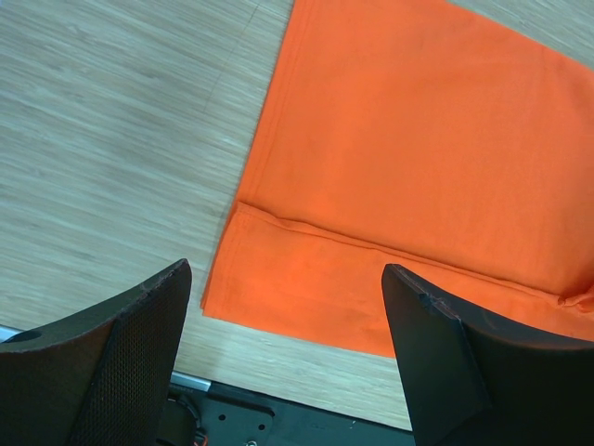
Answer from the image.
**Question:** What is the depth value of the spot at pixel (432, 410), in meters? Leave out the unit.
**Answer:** 0.100

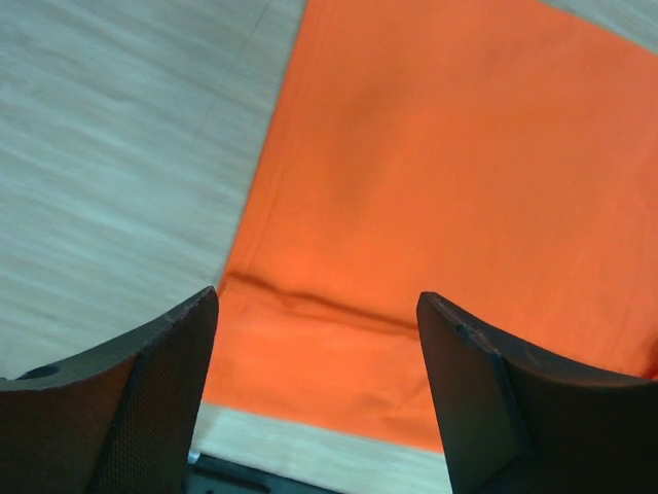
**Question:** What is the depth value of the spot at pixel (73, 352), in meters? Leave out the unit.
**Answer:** 0.297

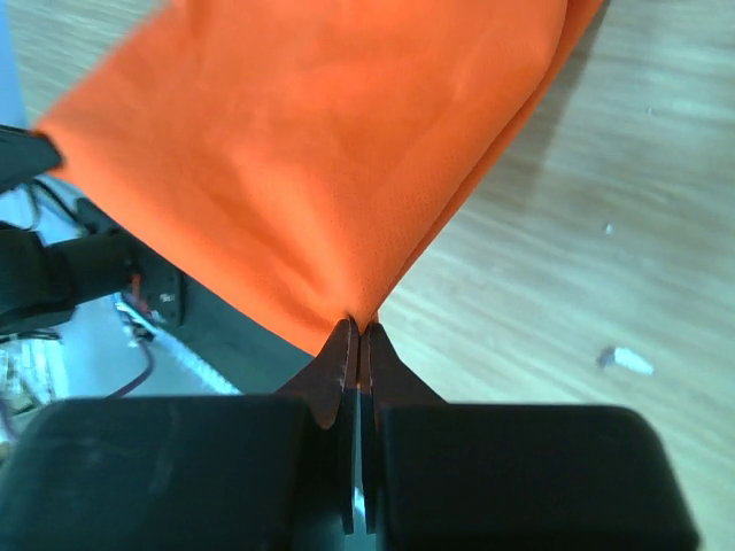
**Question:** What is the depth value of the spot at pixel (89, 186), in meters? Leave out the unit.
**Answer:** 0.215

